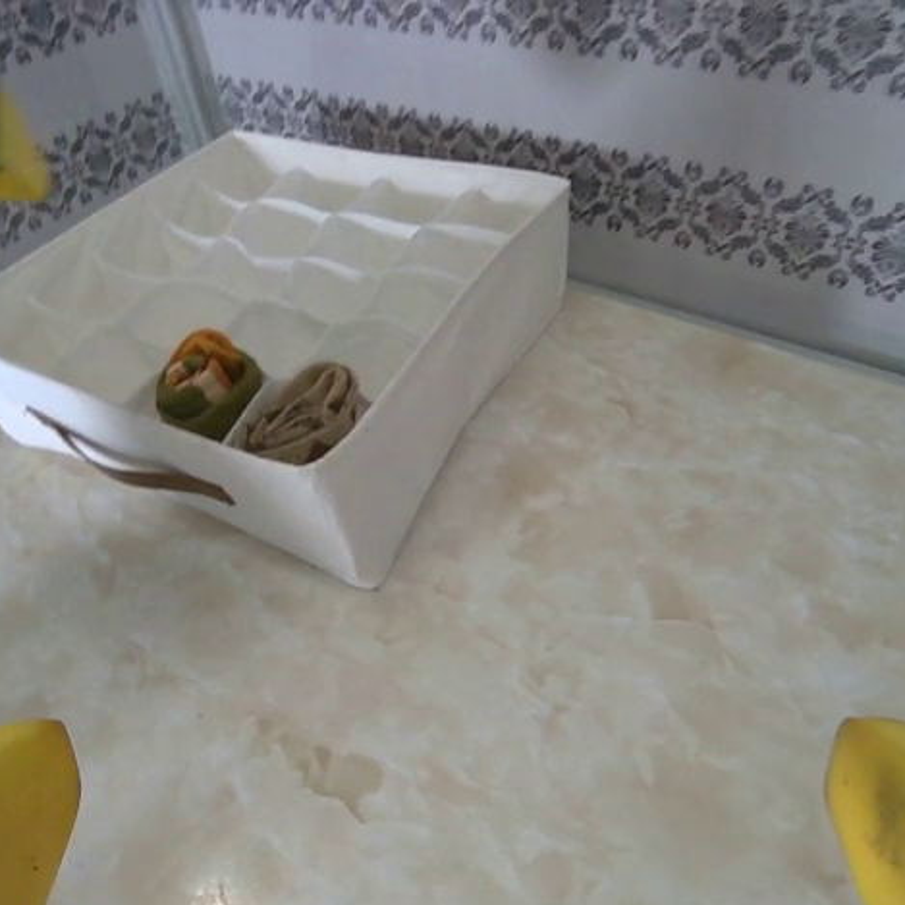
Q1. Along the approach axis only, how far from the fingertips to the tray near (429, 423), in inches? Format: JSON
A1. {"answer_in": 13.6}

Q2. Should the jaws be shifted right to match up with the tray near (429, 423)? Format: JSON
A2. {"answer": false}

